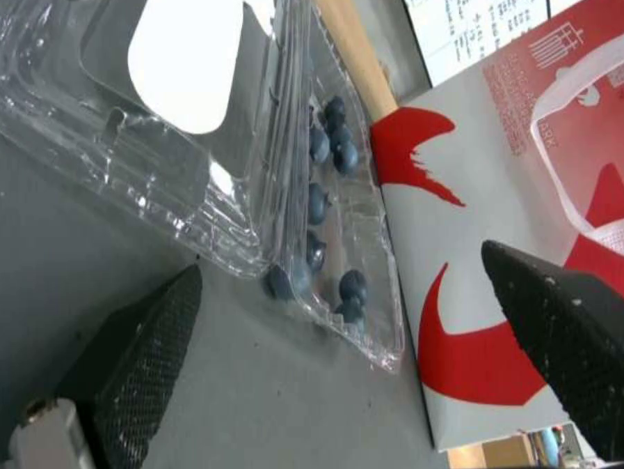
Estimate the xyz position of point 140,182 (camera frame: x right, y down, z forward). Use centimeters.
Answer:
(-5.6, -1.3, 11.0)

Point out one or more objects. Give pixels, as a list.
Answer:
- takeout bag (478, 210)

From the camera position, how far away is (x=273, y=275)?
0.517 feet

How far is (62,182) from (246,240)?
0.069 meters

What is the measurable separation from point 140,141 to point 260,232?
58mm

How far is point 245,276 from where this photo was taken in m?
0.140

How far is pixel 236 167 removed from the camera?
0.153 metres

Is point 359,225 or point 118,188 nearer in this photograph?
point 118,188

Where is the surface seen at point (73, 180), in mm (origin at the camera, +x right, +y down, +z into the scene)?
(-67, -11, 93)

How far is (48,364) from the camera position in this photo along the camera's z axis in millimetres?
82

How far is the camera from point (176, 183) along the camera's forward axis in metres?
0.122

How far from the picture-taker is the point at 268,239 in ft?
0.515

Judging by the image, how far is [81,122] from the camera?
3.88 inches

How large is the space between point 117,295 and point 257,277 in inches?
2.36

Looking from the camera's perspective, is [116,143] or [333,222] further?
[333,222]

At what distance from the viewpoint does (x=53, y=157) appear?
0.090 meters

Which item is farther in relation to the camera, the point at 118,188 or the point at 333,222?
the point at 333,222

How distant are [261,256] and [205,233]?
28mm
